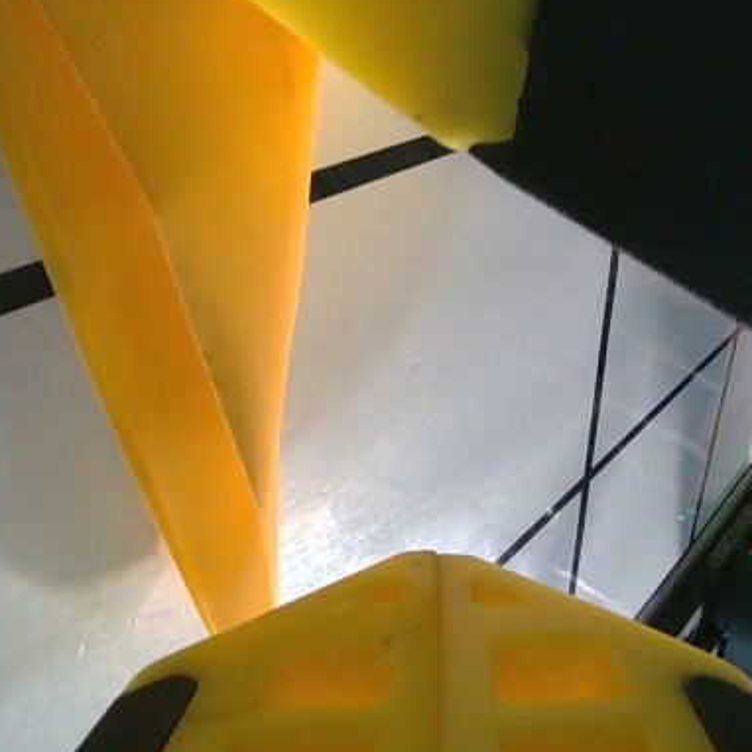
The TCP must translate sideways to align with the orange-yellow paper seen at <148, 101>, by 27 millimetres to the left.
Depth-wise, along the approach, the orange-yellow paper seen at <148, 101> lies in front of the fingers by 7 millimetres.
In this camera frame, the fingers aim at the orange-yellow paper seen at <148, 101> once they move up.
